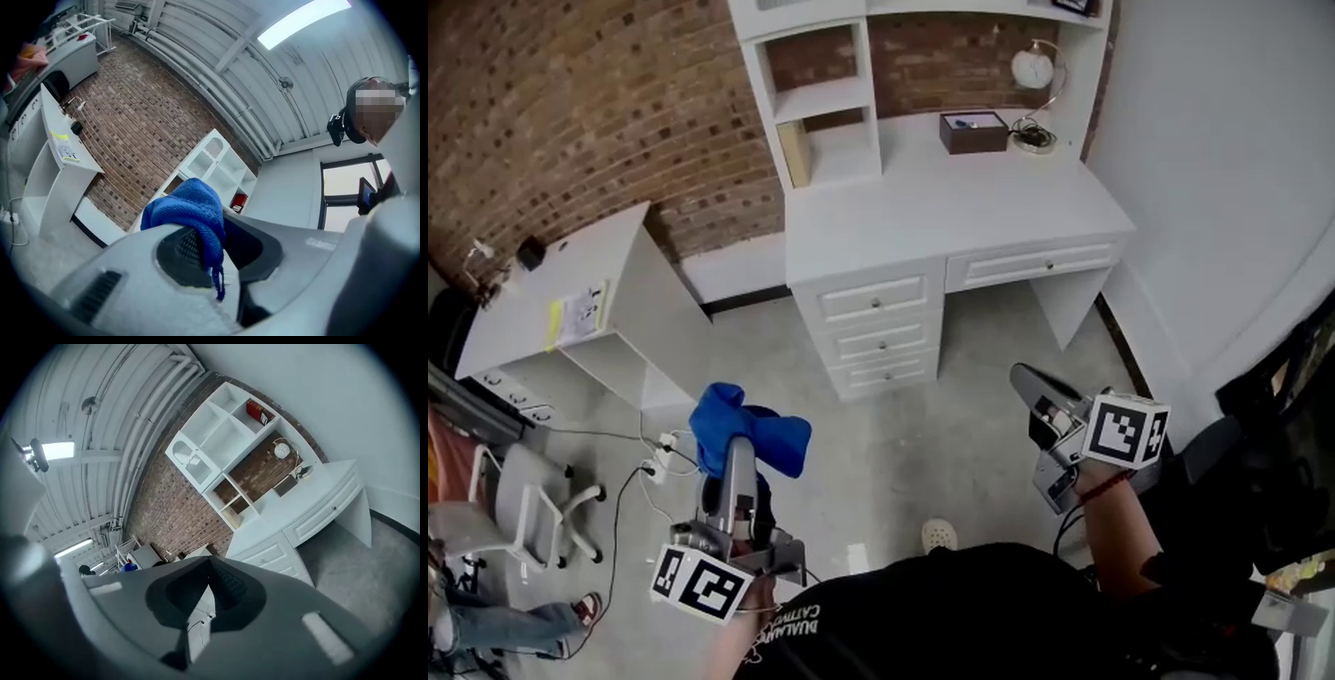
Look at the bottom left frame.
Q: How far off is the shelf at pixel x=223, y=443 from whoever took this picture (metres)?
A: About 0.974 m.
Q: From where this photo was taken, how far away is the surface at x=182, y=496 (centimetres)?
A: About 146.4 cm.
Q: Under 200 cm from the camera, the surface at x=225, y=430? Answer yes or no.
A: Yes.
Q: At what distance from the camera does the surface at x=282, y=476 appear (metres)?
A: About 0.899 m.
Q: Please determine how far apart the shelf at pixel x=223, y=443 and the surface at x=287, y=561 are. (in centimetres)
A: About 121.7 cm.
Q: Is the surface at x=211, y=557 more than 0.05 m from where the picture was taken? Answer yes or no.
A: Yes.
